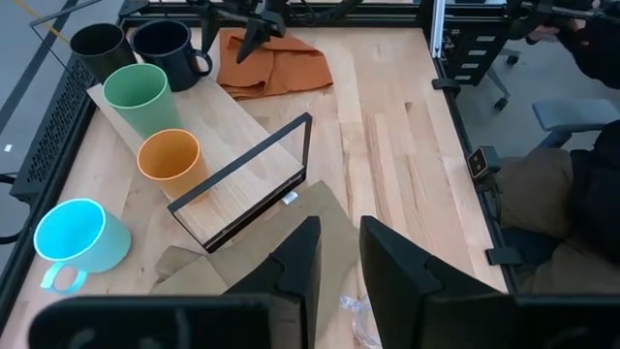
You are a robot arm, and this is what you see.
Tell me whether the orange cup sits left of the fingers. Yes
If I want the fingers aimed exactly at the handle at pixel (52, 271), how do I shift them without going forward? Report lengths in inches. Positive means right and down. -13.3, 7.4
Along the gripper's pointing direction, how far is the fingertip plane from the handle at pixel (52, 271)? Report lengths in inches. 9.0
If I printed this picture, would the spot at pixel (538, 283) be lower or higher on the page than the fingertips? Lower
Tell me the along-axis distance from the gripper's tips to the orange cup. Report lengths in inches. 13.1
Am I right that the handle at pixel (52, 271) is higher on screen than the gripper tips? No
